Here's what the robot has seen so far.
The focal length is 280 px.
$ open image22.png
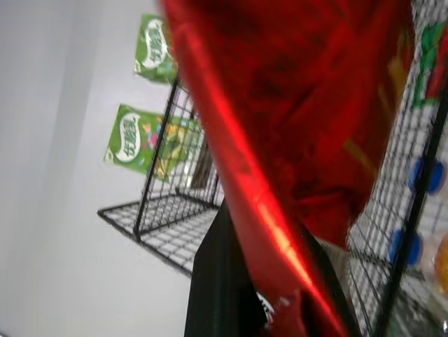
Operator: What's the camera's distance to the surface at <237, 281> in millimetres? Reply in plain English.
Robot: Roughly 62 millimetres from the viewpoint.
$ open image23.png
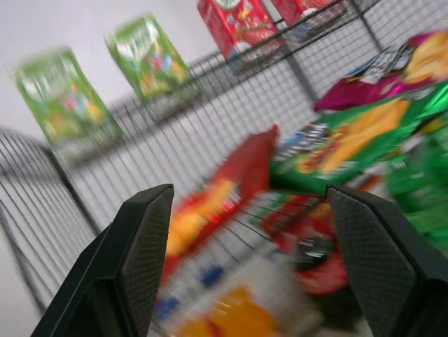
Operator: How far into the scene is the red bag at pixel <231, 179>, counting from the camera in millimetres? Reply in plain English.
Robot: Depth: 203 millimetres.
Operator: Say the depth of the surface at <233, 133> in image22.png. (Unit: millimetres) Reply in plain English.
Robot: The surface at <233, 133> in image22.png sits about 66 millimetres away.
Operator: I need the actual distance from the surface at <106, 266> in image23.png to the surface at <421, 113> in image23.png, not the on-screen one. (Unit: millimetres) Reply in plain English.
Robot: 220 millimetres or so.
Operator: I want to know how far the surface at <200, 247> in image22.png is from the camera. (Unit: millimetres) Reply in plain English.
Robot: I'd say 75 millimetres.
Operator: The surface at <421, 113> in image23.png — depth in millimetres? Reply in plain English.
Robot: Its depth is about 193 millimetres.
